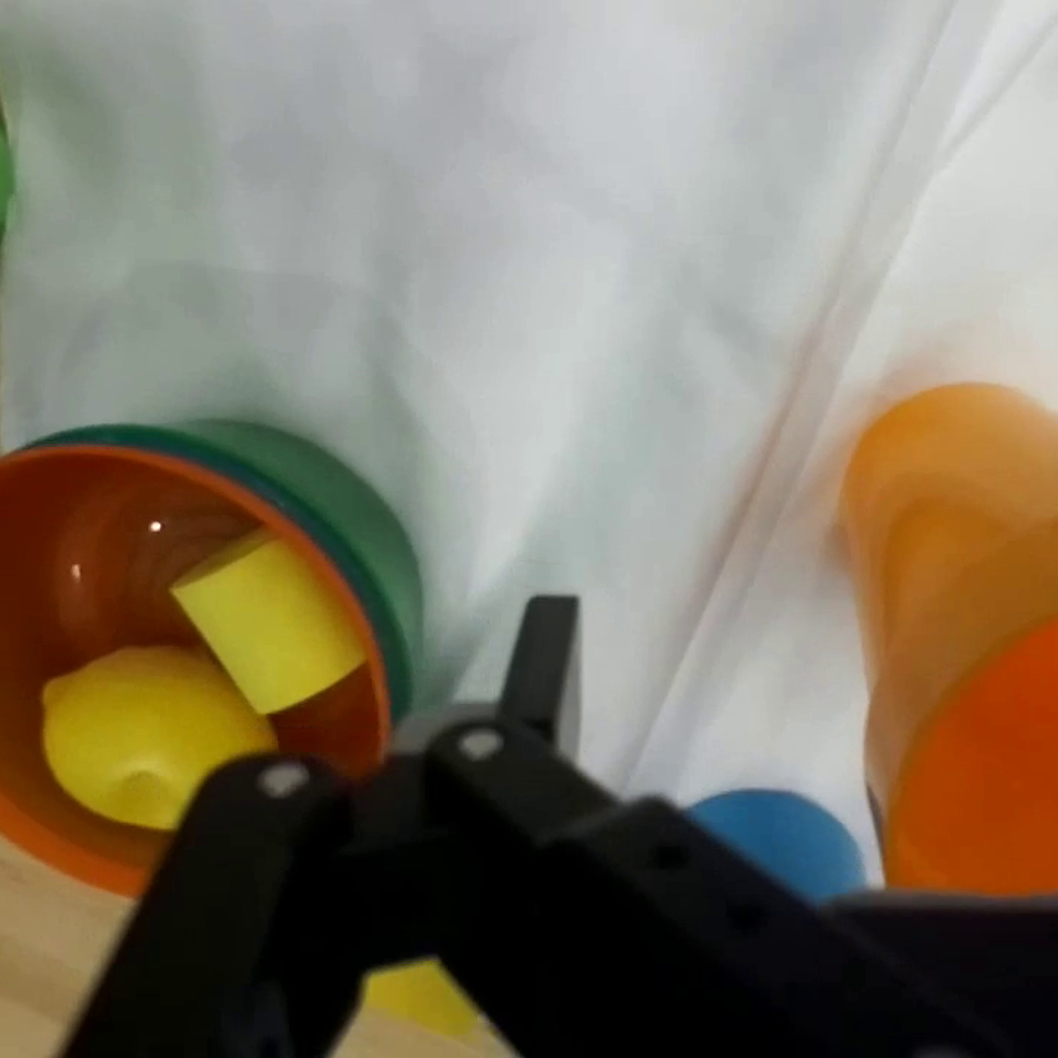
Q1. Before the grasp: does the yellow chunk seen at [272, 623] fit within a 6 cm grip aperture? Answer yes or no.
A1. Yes

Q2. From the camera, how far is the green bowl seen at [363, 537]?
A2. Roughly 26.0 cm from the viewpoint.

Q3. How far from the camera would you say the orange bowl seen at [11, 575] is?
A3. About 27.6 cm from the camera.

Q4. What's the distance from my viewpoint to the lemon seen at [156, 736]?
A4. Close to 25.8 cm.

